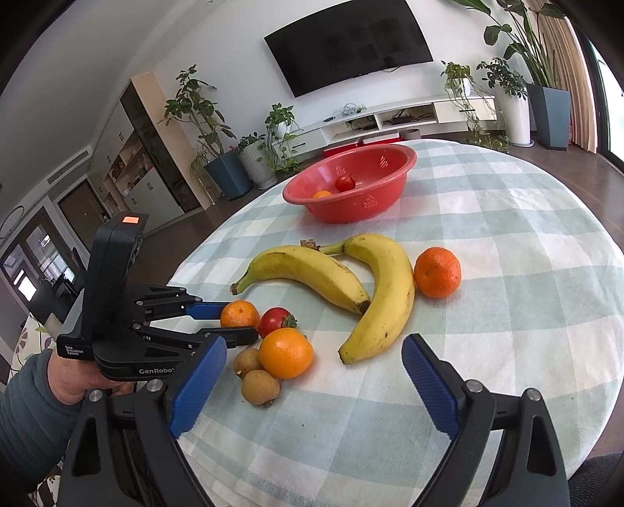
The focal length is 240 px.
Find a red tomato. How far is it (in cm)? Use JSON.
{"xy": [278, 317], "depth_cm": 19.2}
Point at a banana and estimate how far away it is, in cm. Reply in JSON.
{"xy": [302, 265], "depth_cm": 22.5}
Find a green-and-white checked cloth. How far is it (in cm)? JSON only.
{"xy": [516, 296], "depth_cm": 13.3}
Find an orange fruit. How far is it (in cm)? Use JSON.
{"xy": [436, 270], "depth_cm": 15.5}
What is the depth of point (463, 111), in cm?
121.6
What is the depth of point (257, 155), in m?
2.129
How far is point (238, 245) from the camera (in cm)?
38.2
